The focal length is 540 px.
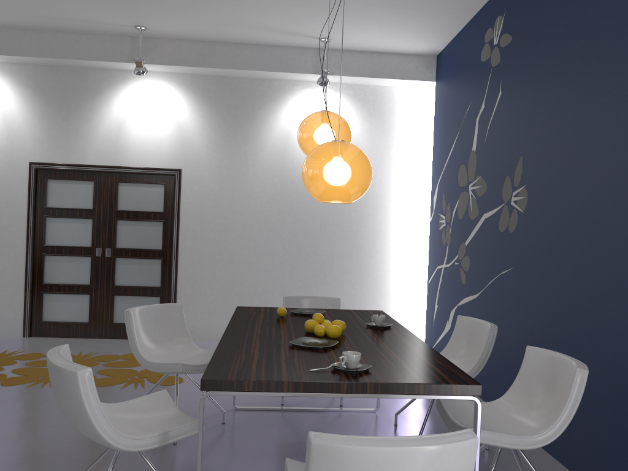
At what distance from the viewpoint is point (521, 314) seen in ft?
13.0

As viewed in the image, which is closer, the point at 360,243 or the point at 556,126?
the point at 556,126

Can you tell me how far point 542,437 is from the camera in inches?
96.7

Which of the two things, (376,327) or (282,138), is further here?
(282,138)

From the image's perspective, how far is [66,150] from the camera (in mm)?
6406

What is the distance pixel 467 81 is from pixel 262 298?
3.36m

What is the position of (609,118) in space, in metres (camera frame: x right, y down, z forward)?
(1.64, -0.65, 3.01)

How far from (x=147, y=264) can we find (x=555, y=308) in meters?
4.67

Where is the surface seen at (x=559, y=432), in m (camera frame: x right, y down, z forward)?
(1.11, 0.89, 2.46)

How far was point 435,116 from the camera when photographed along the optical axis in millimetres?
6377

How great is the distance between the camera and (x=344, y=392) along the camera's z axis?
7.08ft

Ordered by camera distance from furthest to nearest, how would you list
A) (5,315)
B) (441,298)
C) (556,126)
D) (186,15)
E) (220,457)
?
(5,315) → (441,298) → (186,15) → (556,126) → (220,457)

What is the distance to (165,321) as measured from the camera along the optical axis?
3.95 m

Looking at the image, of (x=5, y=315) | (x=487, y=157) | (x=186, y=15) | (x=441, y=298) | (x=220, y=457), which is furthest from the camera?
(x=5, y=315)

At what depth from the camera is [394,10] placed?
5158mm

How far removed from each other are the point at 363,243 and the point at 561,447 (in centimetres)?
364

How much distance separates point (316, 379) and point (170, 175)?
4.83 m

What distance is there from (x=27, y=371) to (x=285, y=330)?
3053 mm

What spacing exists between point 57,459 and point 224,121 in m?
4.34

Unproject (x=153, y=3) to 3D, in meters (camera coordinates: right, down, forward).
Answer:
(-1.54, -2.22, 5.21)

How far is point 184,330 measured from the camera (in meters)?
4.02

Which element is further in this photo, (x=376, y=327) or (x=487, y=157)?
(x=487, y=157)

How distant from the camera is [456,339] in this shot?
3953mm
